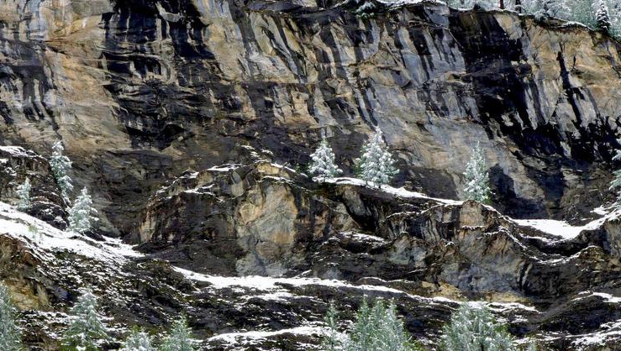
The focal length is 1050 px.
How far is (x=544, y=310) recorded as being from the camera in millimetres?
78819

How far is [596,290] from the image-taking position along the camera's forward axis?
79.8m

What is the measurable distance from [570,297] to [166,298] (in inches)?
1193

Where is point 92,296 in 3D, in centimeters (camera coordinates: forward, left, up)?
(6609, 1386, -771)

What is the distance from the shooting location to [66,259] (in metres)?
77.5

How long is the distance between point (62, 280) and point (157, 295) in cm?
695

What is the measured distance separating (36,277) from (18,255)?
2397 millimetres

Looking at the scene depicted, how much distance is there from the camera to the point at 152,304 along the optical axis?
7592 centimetres

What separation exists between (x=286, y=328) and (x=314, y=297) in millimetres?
4401

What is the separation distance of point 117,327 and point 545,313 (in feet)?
103

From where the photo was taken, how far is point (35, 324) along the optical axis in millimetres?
71626

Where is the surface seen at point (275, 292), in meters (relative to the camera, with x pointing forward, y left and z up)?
(79.12, 2.68, -8.88)

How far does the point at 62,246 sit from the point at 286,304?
57.2 ft

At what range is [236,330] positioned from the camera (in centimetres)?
7483

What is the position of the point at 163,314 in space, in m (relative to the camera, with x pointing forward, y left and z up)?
(75.18, 10.60, -10.04)

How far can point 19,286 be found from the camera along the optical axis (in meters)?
74.1

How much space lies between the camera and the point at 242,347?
72200mm

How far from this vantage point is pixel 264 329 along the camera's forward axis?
247 ft
